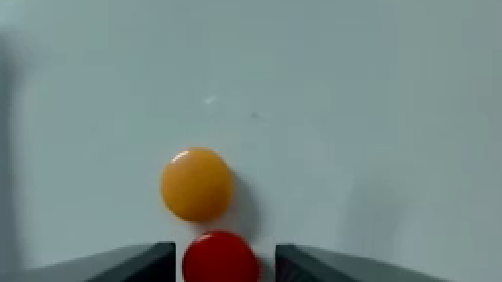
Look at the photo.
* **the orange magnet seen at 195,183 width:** 3 centimeters
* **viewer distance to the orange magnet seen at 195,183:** 11 centimeters
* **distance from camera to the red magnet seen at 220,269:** 10 centimeters
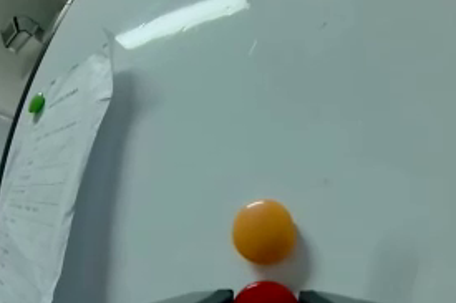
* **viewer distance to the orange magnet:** 11 centimeters
